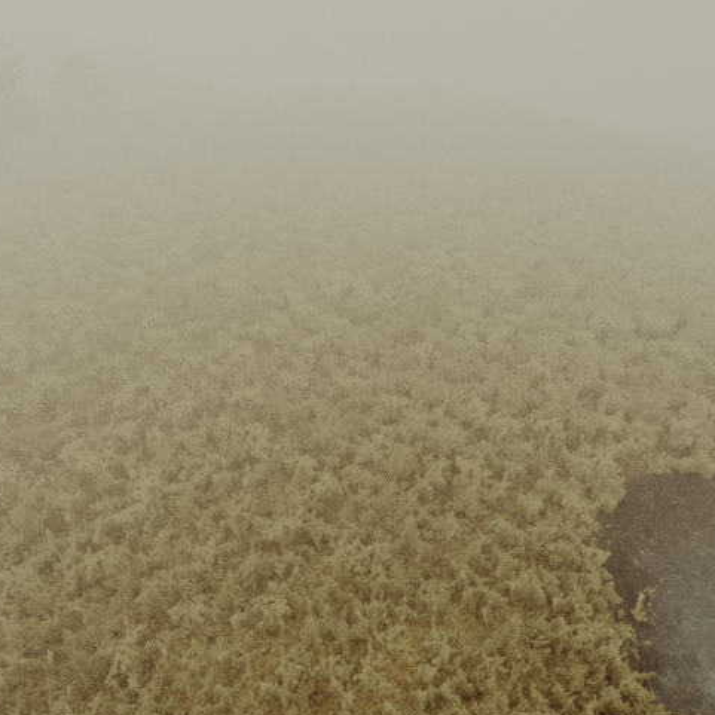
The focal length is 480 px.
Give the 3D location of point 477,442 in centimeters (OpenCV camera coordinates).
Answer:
(221, 152, 860)

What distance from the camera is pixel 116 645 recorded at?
593 cm

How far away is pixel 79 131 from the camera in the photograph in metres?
23.9

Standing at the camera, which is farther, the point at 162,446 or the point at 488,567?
the point at 162,446

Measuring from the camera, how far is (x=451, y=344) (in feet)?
33.4

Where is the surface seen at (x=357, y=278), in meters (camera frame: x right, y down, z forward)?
(0.03, -2.02, 12.04)

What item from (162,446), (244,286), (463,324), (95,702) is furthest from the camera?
(244,286)

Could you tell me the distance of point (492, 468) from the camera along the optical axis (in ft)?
26.6

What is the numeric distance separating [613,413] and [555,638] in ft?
15.8

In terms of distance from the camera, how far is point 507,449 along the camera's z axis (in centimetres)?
798

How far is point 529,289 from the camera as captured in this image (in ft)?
40.8

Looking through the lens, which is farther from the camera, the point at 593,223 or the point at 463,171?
the point at 463,171

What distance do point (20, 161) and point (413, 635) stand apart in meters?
22.4

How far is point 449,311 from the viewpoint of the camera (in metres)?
11.9

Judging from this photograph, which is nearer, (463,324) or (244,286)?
(463,324)

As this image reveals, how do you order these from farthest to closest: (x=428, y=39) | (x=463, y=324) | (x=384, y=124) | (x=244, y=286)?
(x=428, y=39), (x=384, y=124), (x=244, y=286), (x=463, y=324)

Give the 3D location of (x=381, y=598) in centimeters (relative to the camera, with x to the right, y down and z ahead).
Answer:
(32, 303, 613)

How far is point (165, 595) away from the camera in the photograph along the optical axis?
21.4 feet

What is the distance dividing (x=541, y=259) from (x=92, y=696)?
13.7 meters

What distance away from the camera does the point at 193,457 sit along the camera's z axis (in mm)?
8082
